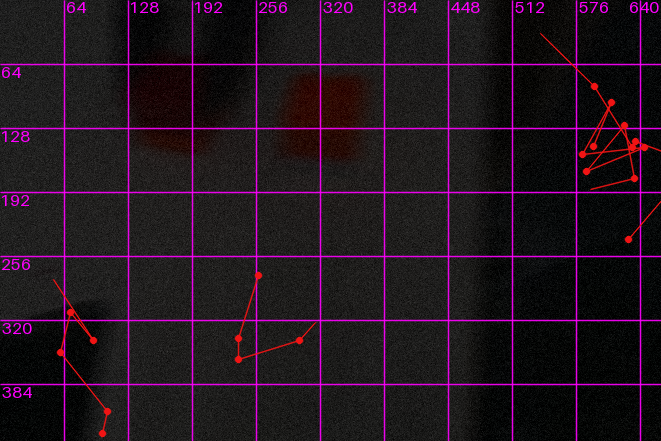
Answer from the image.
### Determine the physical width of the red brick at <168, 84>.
3.0cm

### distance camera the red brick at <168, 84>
24.3cm

